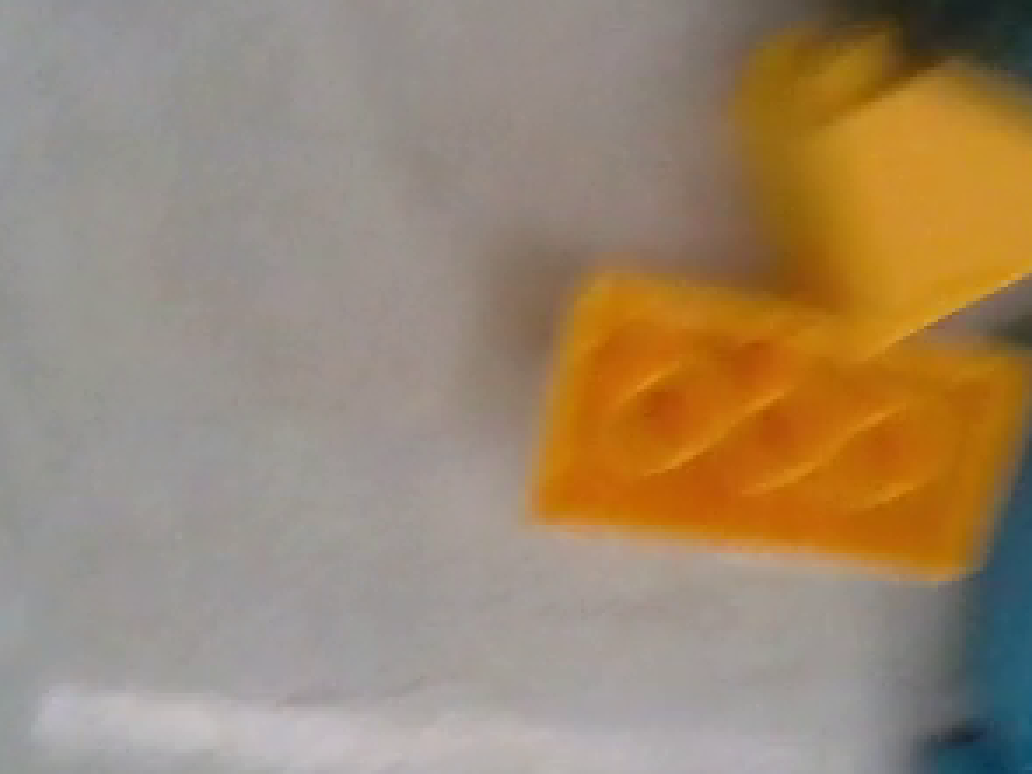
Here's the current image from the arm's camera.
**What's the minimum gripper opening that fits around the yellow lego near (718, 415)?
A: 6 cm B: 3 cm**
B

**The yellow lego near (718, 415) is how far from the camera?
A: 17 cm B: 9 cm**
A

